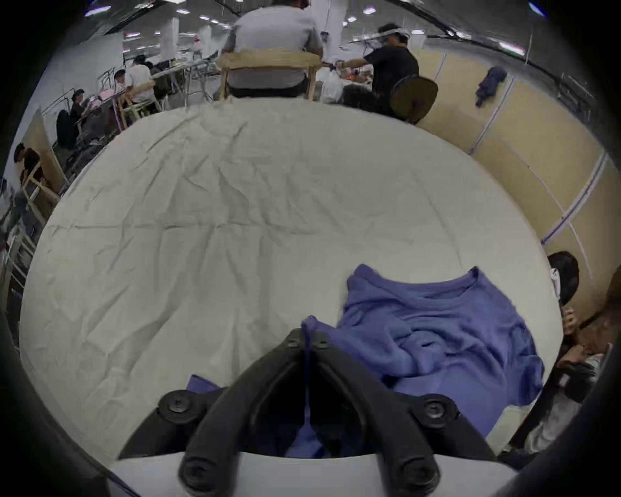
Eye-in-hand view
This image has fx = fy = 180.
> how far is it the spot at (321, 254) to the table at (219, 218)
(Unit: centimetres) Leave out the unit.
14.8
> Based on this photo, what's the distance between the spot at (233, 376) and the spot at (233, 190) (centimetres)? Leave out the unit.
25.3
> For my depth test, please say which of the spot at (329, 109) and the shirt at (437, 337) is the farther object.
spot at (329, 109)
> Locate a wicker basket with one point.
No wicker basket visible
